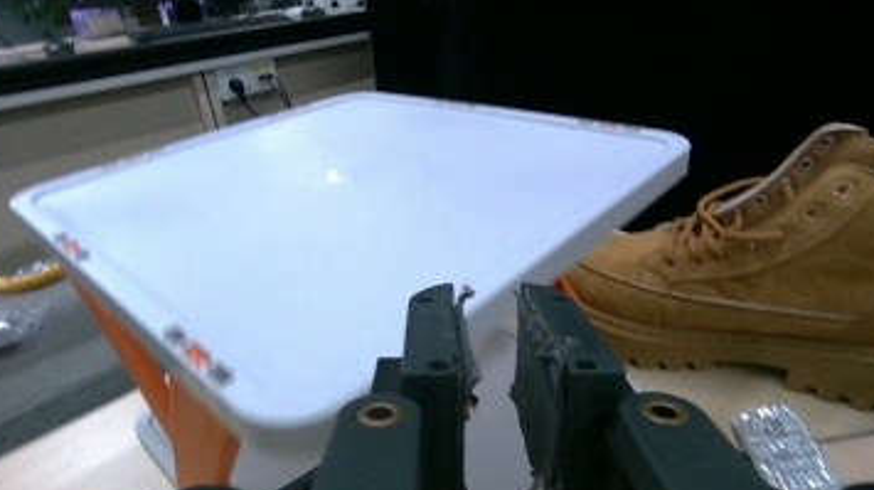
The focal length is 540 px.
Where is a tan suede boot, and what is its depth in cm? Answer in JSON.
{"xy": [813, 277], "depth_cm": 29.3}
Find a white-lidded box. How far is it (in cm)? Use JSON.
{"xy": [331, 230], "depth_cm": 20.7}
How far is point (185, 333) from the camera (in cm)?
15.4
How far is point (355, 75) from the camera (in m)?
1.576
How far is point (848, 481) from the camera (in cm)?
29.3
